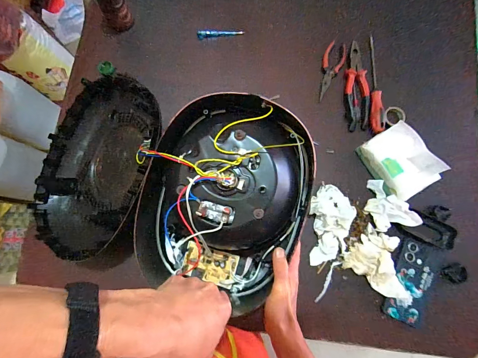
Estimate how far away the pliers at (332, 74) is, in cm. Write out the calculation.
Edge pixels: (346, 45), (318, 100)
Physical size across the line of sight: about 14.3 cm
Size in the image = sqrt((346 - 318)^2 + (100 - 45)^2) = 62 px
Focal length: about 270 px
Depth = focal length * physical size / size in the image = 270 * 14.3 / 62 = 62.3 cm
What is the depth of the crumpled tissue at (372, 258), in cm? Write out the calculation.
Edge pixels: (344, 253), (410, 300)
Physical size across the line of sight: about 16.1 cm
Size in the image = sqrt((410 - 344)^2 + (300 - 253)^2) = 81 px
Depth = focal length * physical size / size in the image = 270 * 16.1 / 81 = 53.7 cm
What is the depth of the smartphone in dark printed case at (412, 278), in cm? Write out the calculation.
Edge pixels: (423, 243), (396, 320)
Physical size across the line of sight: about 16.4 cm
Size in the image = sqrt((423 - 396)^2 + (320 - 243)^2) = 82 px
Depth = focal length * physical size / size in the image = 270 * 16.4 / 82 = 54.0 cm
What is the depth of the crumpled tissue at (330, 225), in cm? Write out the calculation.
Edge pixels: (329, 184), (329, 260)
Physical size across the line of sight: about 15.9 cm
Size in the image = 260 - 184 = 76 px
Depth = focal length * physical size / size in the image = 270 * 15.9 / 76 = 56.5 cm
